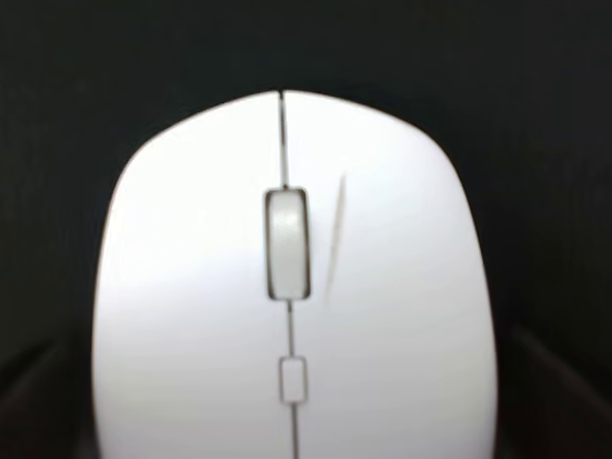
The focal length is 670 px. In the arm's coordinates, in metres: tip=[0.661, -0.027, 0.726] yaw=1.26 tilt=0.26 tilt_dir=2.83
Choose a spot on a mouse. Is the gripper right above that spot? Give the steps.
Mouse: at (291, 280)
Spot straight below the gripper: (292, 368)
Error right in the image ≈ -0.001 m
Error up in the image ≈ 0.022 m
Image right, in the arm's axes = (cos(yaw), sin(yaw)) = (cos(1.26), sin(1.26)) = (0.306, 0.952)
Image up, in the arm's axes = (-sin(yaw), cos(yaw)) = (-0.952, 0.306)
Move = error right × image right + error up × image up = -0.001 × (0.306, 0.952) + 0.022 × (-0.952, 0.306) = (-0.021, 0.006) m
New position = tip + move = (0.661, -0.027) + (-0.021, 0.006) = (0.640, -0.021) m
Distance to move = √((-0.021)² + 0.006²) = 0.022 m
Lined up (within 0.02 m)? 0.022 ≥ 0.02, so no
